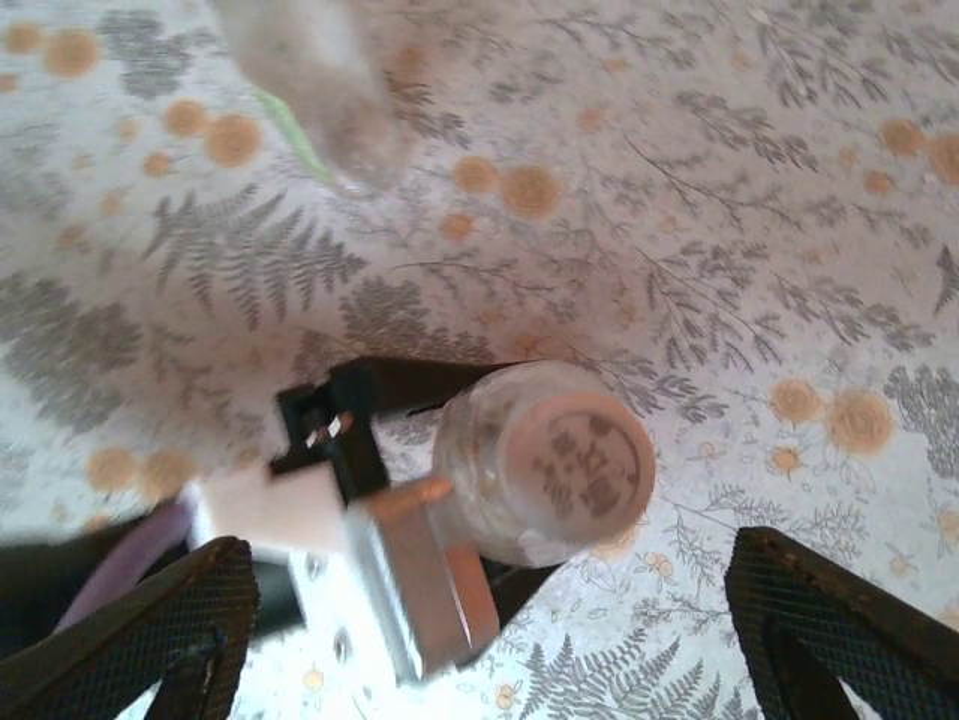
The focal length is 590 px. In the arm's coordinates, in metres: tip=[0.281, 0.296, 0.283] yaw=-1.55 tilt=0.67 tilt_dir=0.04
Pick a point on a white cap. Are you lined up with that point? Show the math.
White cap: pixel (574, 456)
Going straight down, the gripper lands at: (500, 503)
Offset right in the picture ≈ 0.016 m
Offset up in the picture ≈ 0.018 m
Picture right, in the arm's axes = (cos(yaw), sin(yaw)) = (cos(-1.55), sin(-1.55)) = (0.021, -1.000)
Picture up, in the arm's axes = (-sin(yaw), cos(yaw)) = (1.000, 0.021)
Move = offset right × picture right + offset up × picture up = 0.016 × (0.021, -1.000) + 0.018 × (1.000, 0.021) = (0.018, -0.016) m
Goal = tip + move = (0.281, 0.296) + (0.018, -0.016) = (0.299, 0.280) m
Distance to move = √(0.018² + (-0.016)²) = 0.024 m
Lined up (within 0.02 m)? 0.024 ≥ 0.02, so no
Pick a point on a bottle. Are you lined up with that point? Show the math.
Bottle: pixel (304, 51)
Going straight down, the gripper lands at: (500, 503)
Offset right in the picture ≈ -0.087 m
Offset up in the picture ≈ 0.213 m
Picture right, in the arm's axes = (cos(yaw), sin(yaw)) = (cos(-1.55), sin(-1.55)) = (0.021, -1.000)
Picture up, in the arm's axes = (-sin(yaw), cos(yaw)) = (1.000, 0.021)
Move = offset right × picture right + offset up × picture up = -0.087 × (0.021, -1.000) + 0.213 × (1.000, 0.021) = (0.211, 0.091) m
Goal = tip + move = (0.281, 0.296) + (0.211, 0.091) = (0.492, 0.387) m
Distance to move = √(0.211² + 0.091²) = 0.230 m
Lined up (within 0.02 m)? 0.230 ≥ 0.02, so no
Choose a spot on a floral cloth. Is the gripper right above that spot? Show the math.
Floral cloth: pixel (694, 201)
Going straight down, the gripper lands at: (500, 503)
Offset right in the picture ≈ 0.136 m
Offset up in the picture ≈ 0.196 m
Picture right, in the arm's axes = (cos(yaw), sin(yaw)) = (cos(-1.55), sin(-1.55)) = (0.021, -1.000)
Picture up, in the arm's axes = (-sin(yaw), cos(yaw)) = (1.000, 0.021)
Move = offset right × picture right + offset up × picture up = 0.136 × (0.021, -1.000) + 0.196 × (1.000, 0.021) = (0.199, -0.132) m
Goal = tip + move = (0.281, 0.296) + (0.199, -0.132) = (0.480, 0.164) m
Distance to move = √(0.199² + (-0.132)²) = 0.239 m
Lined up (within 0.02 m)? 0.239 ≥ 0.02, so no
